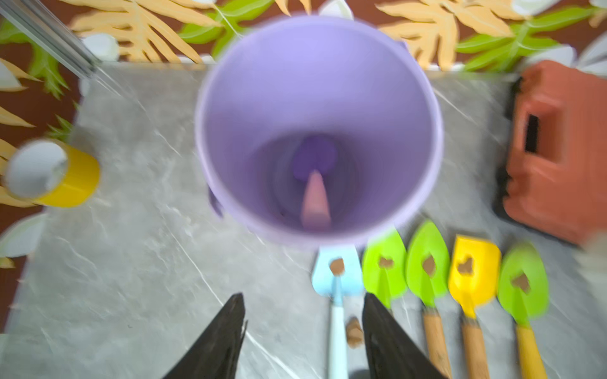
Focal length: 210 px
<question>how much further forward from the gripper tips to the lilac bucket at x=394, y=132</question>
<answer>0.161 meters</answer>
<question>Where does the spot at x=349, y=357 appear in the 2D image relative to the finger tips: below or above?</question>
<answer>Below</answer>
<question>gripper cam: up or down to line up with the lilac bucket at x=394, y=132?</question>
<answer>Up</answer>
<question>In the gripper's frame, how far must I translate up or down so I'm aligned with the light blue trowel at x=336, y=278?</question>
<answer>0.163 meters down</answer>
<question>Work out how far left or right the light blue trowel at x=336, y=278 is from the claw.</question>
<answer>0.051 meters right</answer>
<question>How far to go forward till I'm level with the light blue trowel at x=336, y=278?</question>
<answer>0.158 meters</answer>
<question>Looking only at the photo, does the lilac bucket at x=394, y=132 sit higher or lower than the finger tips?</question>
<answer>Higher</answer>
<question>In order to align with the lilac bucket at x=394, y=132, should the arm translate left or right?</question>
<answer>Right</answer>
